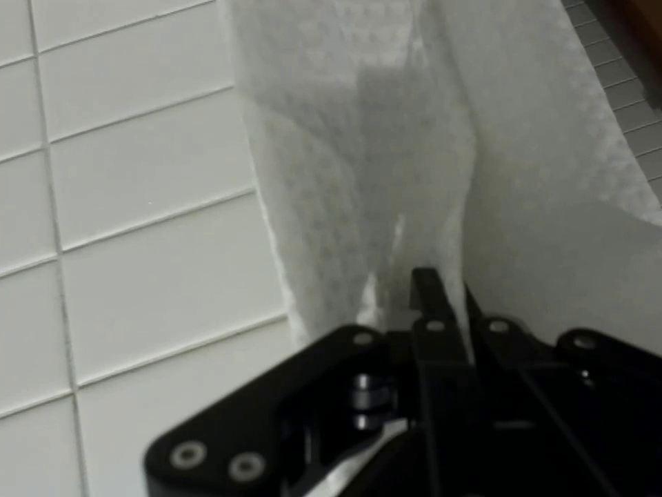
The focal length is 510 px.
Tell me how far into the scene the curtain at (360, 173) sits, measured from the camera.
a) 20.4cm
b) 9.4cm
a) 20.4cm
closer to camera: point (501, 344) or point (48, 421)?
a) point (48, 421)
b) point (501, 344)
b) point (501, 344)
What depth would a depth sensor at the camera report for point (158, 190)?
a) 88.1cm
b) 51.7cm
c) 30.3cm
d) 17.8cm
c) 30.3cm
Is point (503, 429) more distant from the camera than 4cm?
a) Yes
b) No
a) Yes
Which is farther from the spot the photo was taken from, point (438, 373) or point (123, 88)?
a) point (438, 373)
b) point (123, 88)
b) point (123, 88)
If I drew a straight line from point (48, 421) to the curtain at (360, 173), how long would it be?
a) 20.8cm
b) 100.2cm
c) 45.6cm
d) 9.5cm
a) 20.8cm
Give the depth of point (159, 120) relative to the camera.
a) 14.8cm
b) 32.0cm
b) 32.0cm
